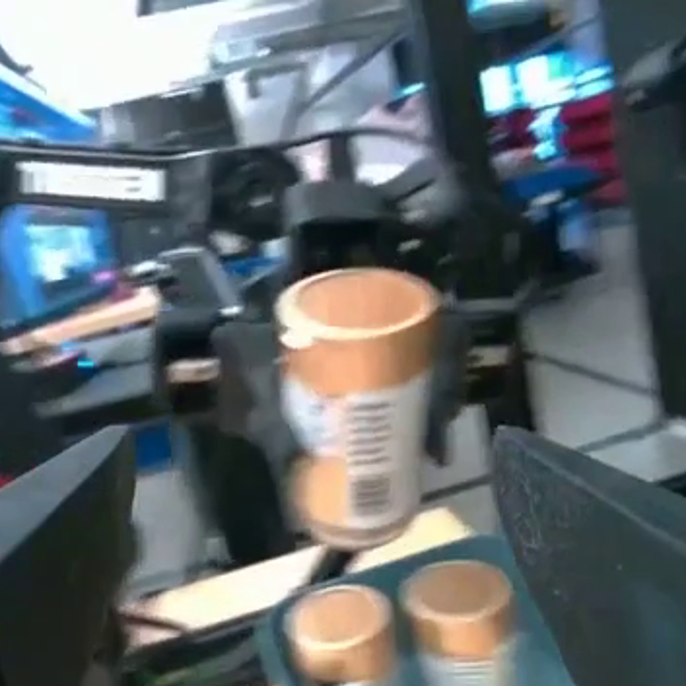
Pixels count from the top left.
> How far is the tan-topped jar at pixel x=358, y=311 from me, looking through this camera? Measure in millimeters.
249mm
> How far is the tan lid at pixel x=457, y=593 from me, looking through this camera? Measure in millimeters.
369mm
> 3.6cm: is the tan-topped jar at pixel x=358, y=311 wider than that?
Yes
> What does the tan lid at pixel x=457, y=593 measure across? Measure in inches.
2in
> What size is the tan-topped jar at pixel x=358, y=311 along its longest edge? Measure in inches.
5in
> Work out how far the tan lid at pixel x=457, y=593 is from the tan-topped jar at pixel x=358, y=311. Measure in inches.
8in
